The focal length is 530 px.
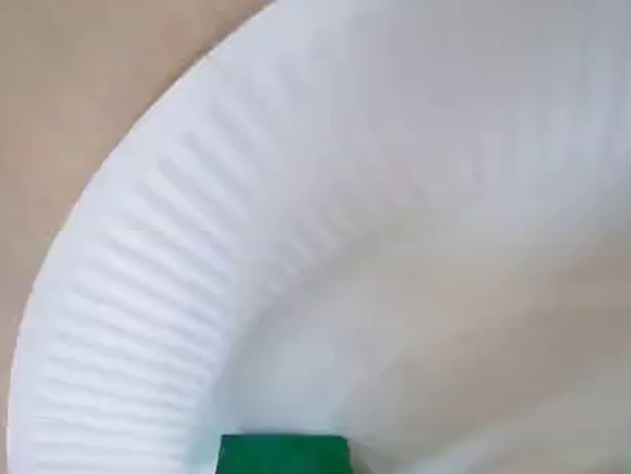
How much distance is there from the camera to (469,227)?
7.9cm

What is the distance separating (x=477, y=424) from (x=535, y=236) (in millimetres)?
32

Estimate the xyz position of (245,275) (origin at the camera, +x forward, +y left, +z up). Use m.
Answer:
(0.081, 0.011, -0.006)

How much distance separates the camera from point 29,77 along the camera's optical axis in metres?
0.07

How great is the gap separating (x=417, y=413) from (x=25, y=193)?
0.07 m

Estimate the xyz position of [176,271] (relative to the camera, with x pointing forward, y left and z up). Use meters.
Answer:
(0.080, 0.021, -0.005)

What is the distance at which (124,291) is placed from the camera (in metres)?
0.08

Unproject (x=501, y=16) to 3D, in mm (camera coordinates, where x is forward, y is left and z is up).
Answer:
(71, -21, 25)

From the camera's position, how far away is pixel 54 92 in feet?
0.24

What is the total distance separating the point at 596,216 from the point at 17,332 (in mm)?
91

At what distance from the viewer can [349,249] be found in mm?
80

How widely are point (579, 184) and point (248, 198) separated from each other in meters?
0.04

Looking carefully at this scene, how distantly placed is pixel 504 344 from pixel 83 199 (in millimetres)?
67

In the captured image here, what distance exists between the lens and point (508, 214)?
79mm

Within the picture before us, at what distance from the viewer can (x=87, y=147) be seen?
76 mm

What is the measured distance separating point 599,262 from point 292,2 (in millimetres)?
53

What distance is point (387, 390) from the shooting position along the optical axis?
0.289 ft

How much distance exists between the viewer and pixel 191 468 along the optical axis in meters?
0.09
